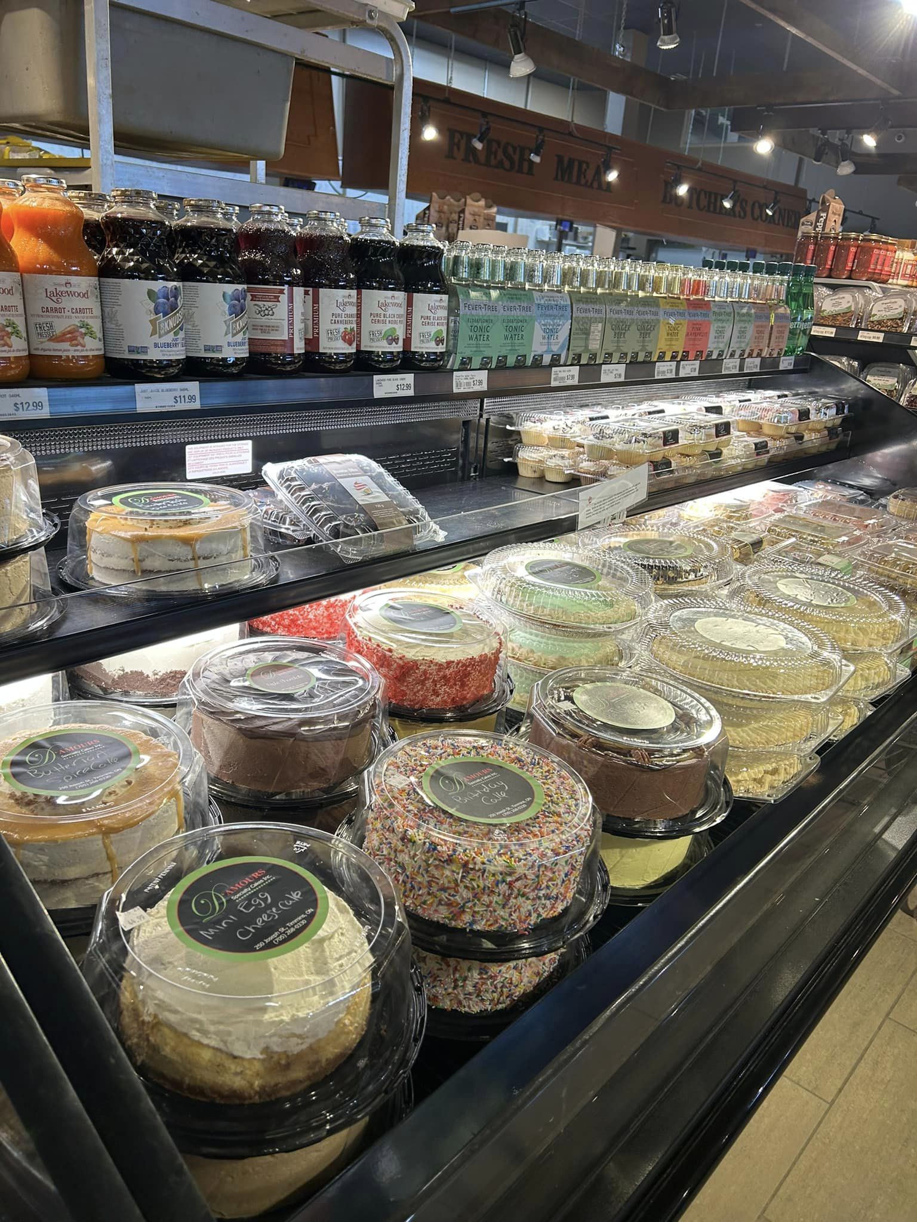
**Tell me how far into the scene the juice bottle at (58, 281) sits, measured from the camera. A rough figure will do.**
The image puts the juice bottle at (58, 281) at a depth of 1.03 metres.

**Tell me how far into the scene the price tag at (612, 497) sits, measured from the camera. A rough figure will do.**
The image puts the price tag at (612, 497) at a depth of 1.53 metres.

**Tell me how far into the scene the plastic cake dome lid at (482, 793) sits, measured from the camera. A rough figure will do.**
The image puts the plastic cake dome lid at (482, 793) at a depth of 1.01 metres.

